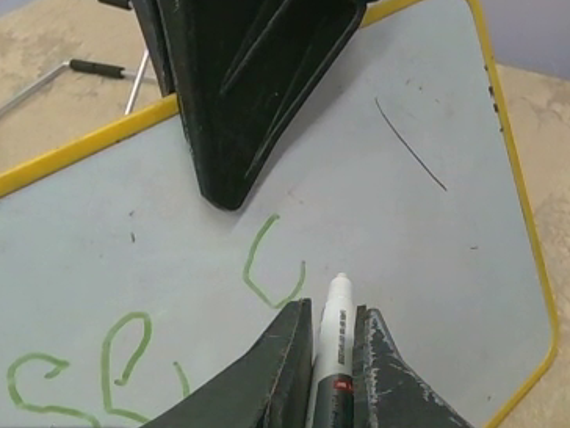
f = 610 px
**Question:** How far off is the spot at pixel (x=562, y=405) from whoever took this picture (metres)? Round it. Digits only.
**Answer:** 0.30

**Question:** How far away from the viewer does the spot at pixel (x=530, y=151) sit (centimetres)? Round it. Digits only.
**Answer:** 46

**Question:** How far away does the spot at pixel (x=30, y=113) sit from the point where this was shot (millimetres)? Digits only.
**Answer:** 549

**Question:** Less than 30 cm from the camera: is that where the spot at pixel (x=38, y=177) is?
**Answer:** Yes.

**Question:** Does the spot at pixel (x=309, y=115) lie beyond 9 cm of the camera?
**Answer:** Yes.

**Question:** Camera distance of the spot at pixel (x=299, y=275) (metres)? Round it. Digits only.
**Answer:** 0.22

